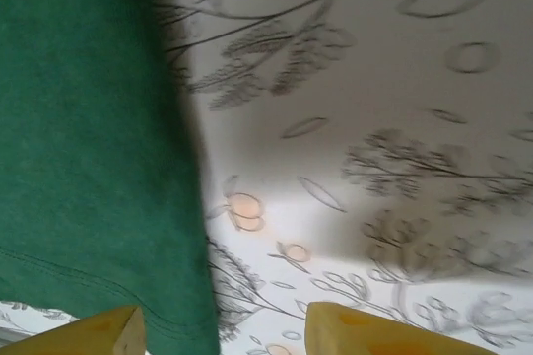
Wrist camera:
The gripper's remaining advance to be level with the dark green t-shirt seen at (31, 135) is 3.7 centimeters.
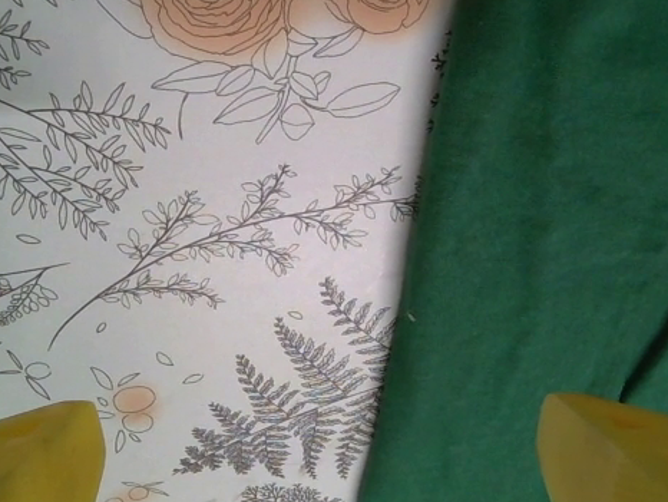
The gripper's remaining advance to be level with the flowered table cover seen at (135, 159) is 6.7 centimeters.
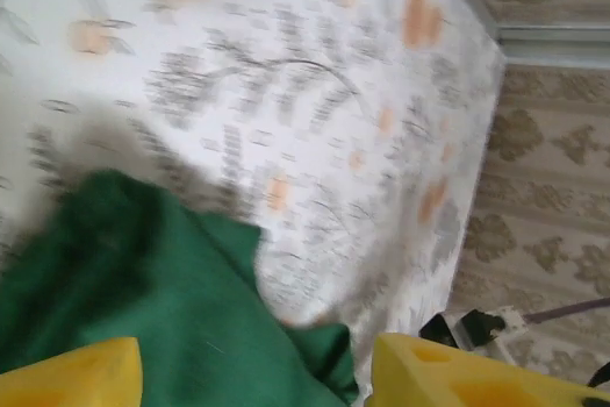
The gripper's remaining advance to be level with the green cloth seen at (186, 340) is 2.3 centimeters.
